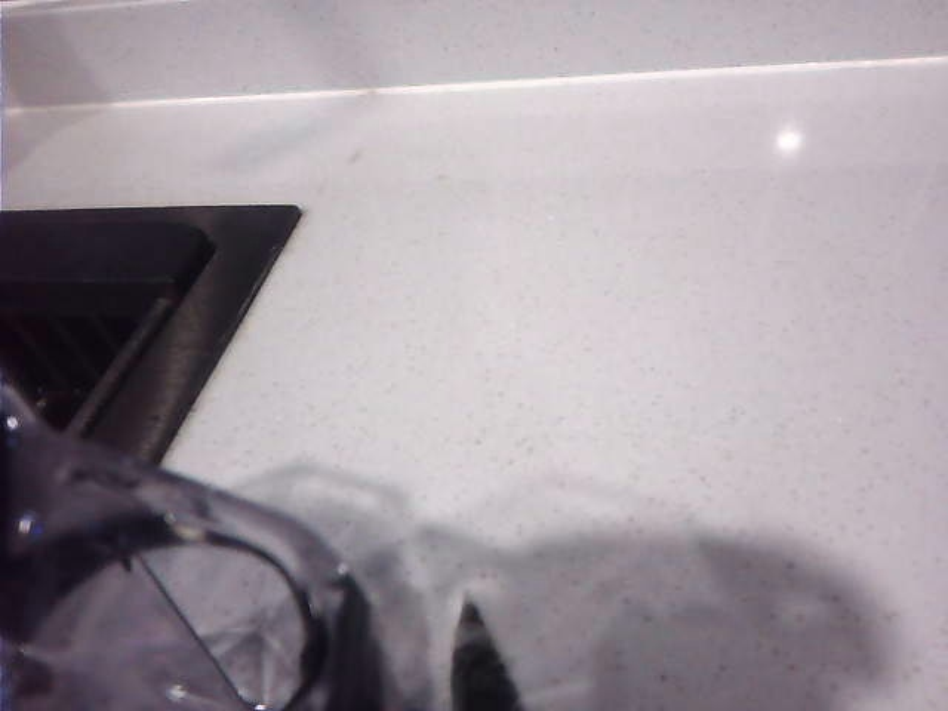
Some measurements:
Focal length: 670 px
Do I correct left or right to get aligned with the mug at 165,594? left
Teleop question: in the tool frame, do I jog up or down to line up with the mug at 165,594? down
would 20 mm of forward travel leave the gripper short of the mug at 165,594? yep
